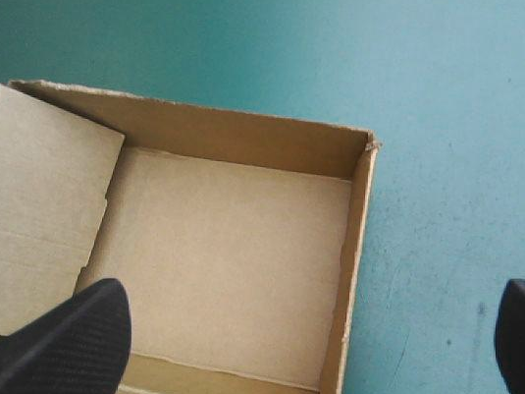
- Figure out whether the box at (225, 217) lies left or right of the hand. Answer in a sentence.
- For the box at (225, 217), it's left.
- How far does the hand have to reach forward to get level with the box at (225, 217) in centimeters? Round it. Tell me briefly.
- Still 29 cm.
- What's the straight-line gap from fingertip to the smooth teal-green cover at (485, 76) in centimeters? Round it. Answer in a sentence.
- I estimate 40 cm.
